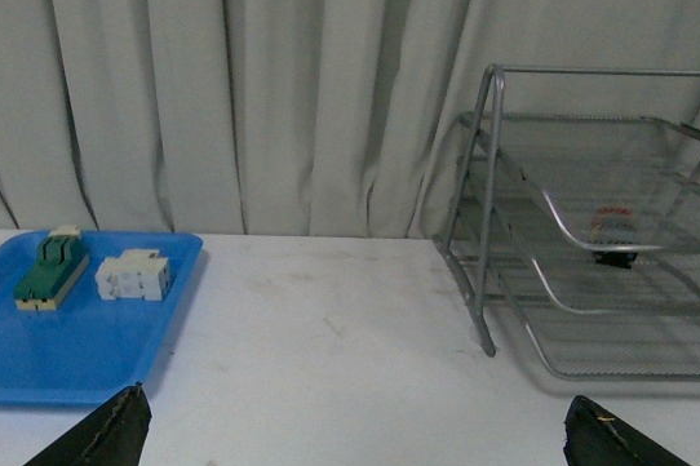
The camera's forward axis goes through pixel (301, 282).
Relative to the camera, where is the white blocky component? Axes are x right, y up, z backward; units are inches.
(-7.4, 0.2, -23.1)

